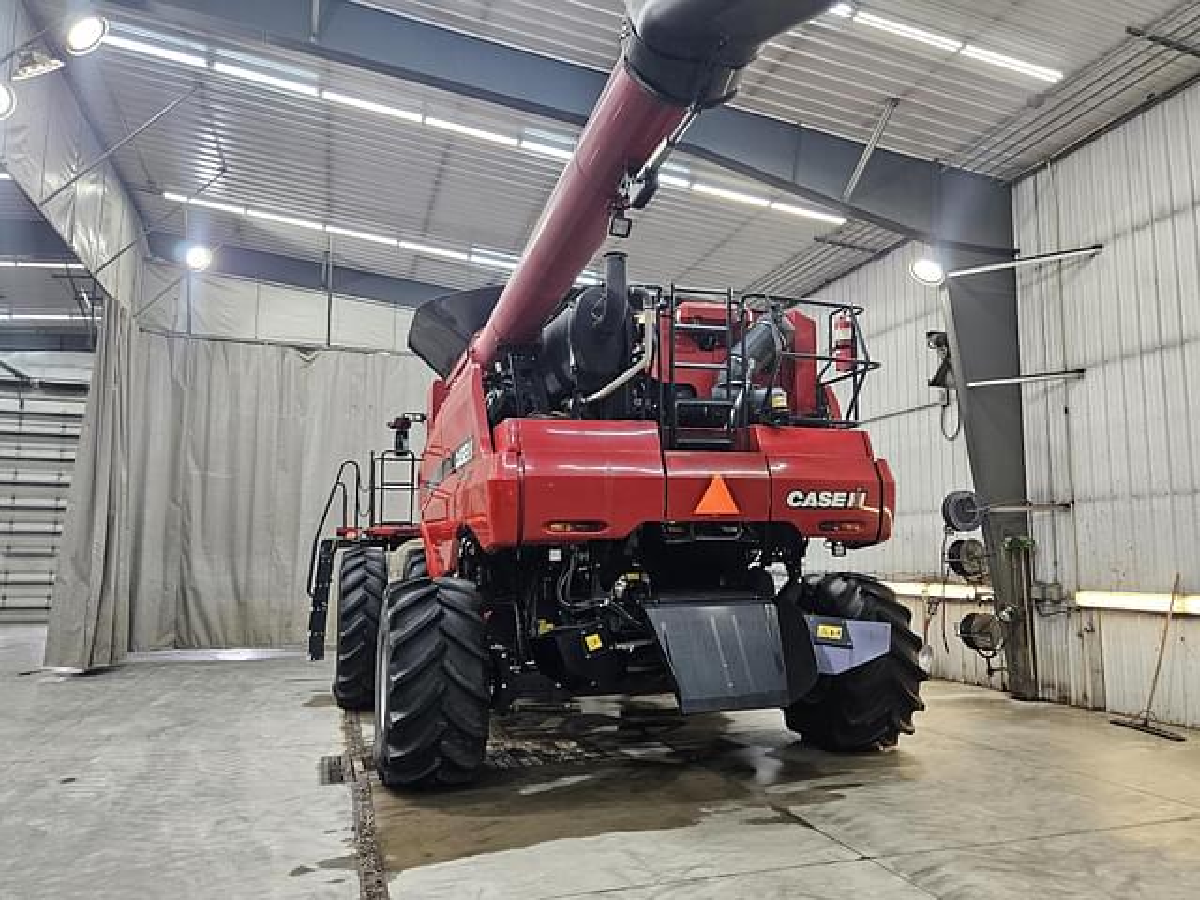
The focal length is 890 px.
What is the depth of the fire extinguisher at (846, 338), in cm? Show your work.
Edge pixels: (844, 312), (845, 373)
True size ≈ 36.2 cm
Size in pixels = √((845 − 844)² + (373 − 312)²) = 61 px
Depth = focal length × true size ÷ size in pixels = 890 × 36.2 ÷ 61 = 528.2 cm
